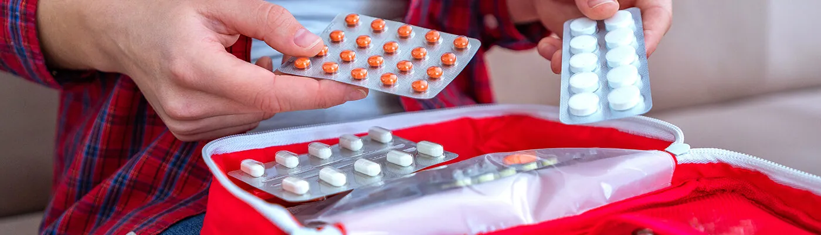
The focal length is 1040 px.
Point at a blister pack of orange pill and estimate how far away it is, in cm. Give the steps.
Position in the image: (386, 56)
Opposite edges: (282, 64), (471, 57)
Span in the image = √((471 - 282)² + (64 - 57)²) = 189 px
Actual span ≈ 9.7 cm
Depth = focal length × actual span / span in the image = 1040 × 9.7 / 189 = 53.4 cm
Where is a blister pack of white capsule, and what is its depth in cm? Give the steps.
Position in the image: (340, 166)
Opposite edges: (228, 174), (457, 154)
Span in the image = √((457 - 228)² + (174 - 154)²) = 230 px
Actual span ≈ 10.6 cm
Depth = focal length × actual span / span in the image = 1040 × 10.6 / 230 = 47.9 cm
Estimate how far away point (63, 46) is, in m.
0.55
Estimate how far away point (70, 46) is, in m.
0.54
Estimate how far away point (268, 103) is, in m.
0.49
